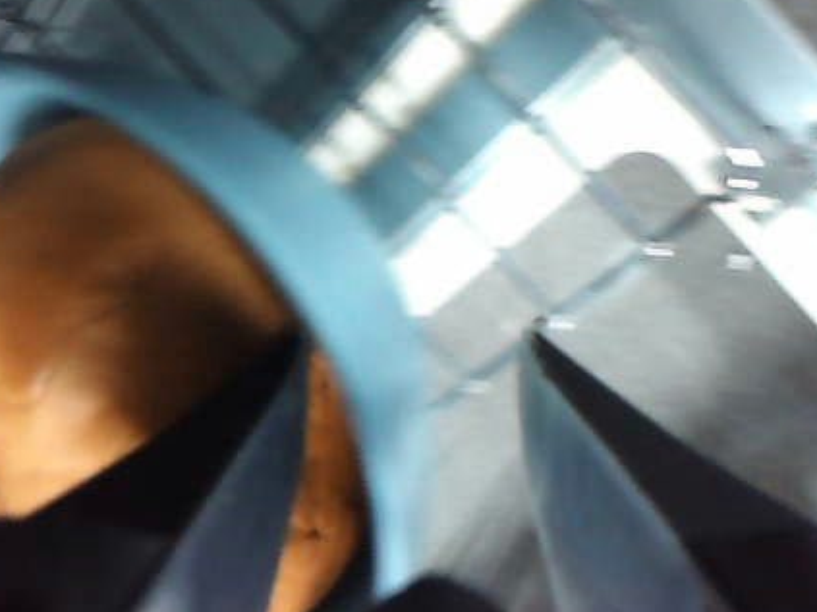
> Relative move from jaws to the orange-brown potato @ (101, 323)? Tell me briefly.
Shift 4.4cm left, 1.2cm up and 1.1cm back.
